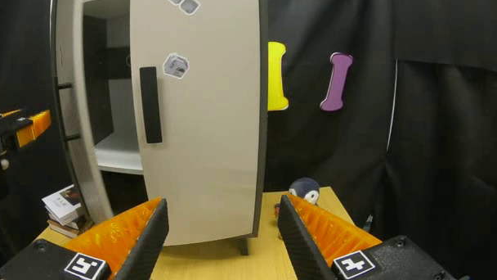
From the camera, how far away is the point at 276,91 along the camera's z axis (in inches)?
40.05

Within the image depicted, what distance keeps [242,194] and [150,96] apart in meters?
0.309

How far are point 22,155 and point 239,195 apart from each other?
33.96 inches

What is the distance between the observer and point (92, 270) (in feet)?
0.202

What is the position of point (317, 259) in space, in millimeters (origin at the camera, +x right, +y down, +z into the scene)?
(31, 58, 89)

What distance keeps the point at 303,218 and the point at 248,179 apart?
410 mm

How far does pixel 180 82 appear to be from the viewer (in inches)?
16.00

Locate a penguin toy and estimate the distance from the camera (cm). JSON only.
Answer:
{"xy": [302, 189], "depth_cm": 70.6}

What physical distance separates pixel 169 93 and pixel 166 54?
78 mm

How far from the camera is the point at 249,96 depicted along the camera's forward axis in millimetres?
469

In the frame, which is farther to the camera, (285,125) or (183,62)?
(285,125)

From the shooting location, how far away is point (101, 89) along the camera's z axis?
656mm

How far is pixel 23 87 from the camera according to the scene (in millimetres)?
570

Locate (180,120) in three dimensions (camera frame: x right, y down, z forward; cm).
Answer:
(-12.2, -3.8, 43.2)

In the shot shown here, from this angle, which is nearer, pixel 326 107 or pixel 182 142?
pixel 182 142

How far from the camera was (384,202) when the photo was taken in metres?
1.208

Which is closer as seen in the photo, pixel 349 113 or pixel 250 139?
pixel 250 139

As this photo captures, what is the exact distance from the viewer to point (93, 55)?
575mm
